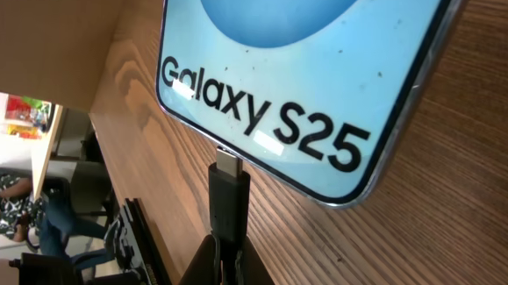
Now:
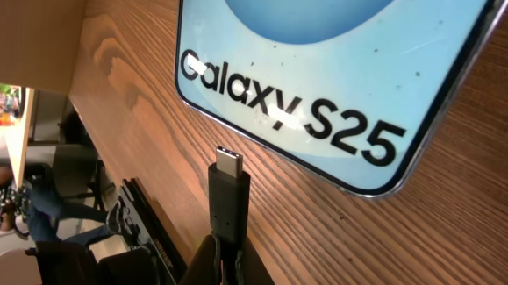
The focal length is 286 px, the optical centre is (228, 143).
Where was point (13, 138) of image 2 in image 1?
[38, 151]
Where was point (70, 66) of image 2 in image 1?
[93, 85]
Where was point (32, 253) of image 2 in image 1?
[15, 265]
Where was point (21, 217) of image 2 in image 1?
[34, 229]
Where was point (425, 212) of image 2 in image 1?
[433, 262]
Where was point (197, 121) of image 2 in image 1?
[201, 144]
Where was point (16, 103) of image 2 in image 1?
[45, 119]
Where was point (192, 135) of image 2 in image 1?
[195, 159]
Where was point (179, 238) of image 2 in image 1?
[172, 266]
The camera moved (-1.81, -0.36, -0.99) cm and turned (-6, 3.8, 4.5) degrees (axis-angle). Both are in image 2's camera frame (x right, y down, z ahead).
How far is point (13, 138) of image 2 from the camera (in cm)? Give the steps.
Same point in image 1: (38, 151)
Lens distortion: small
With the camera's turn undone = (38, 151) rotated by (6, -3.8, -4.5) degrees = (10, 137)
Shift in x = 10 − 13 = -3 px, too small to triangulate
Depth by eye ≈ 198.0 cm
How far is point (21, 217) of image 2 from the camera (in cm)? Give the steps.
Same point in image 1: (34, 229)
Lens distortion: small
With the camera's turn undone = (34, 229) rotated by (6, -3.8, -4.5) degrees = (18, 216)
Shift in x = 18 − 21 = -3 px, too small to triangulate
Depth by eye ≈ 234.7 cm
